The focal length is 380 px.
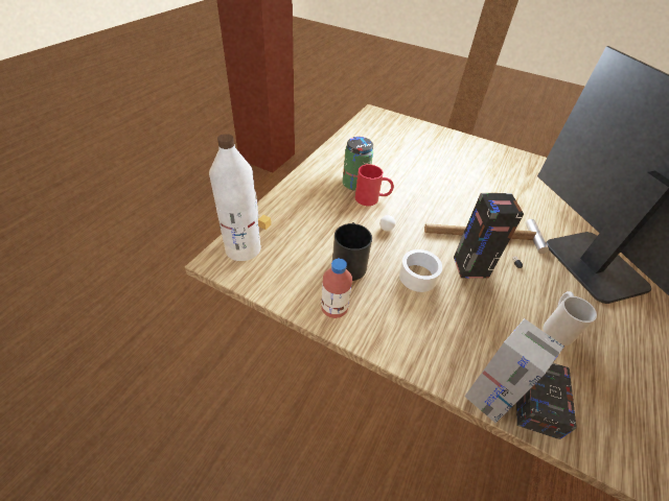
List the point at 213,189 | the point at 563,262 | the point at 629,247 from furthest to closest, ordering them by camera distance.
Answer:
the point at 563,262, the point at 629,247, the point at 213,189

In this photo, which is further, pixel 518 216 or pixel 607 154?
pixel 607 154

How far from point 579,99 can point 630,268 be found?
1.486 ft

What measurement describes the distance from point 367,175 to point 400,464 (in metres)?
1.12

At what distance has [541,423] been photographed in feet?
2.21

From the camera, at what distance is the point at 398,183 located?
1.21 metres

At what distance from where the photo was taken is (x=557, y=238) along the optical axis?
3.469 ft

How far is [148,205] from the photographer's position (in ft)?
7.99

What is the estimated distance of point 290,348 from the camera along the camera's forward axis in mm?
1803

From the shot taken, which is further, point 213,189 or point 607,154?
point 607,154

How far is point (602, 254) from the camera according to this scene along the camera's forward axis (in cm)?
94.6

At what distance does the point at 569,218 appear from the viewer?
1.14 metres

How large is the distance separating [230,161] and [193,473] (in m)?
1.24

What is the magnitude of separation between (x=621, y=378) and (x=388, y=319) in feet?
1.59

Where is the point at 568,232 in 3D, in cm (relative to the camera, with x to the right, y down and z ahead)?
(66.5, -5.2, 109.4)

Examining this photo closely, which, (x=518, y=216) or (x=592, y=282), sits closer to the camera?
(x=518, y=216)

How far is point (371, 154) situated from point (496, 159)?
0.53m

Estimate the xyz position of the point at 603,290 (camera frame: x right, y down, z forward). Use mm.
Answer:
(655, 98, 935)

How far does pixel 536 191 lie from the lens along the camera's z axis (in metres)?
1.22

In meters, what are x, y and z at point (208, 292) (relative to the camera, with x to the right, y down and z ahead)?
(-0.654, 0.220, 1.995)

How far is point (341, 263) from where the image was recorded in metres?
0.76

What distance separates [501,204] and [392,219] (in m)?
0.29

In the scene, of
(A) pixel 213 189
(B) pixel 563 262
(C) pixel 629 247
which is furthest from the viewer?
(B) pixel 563 262
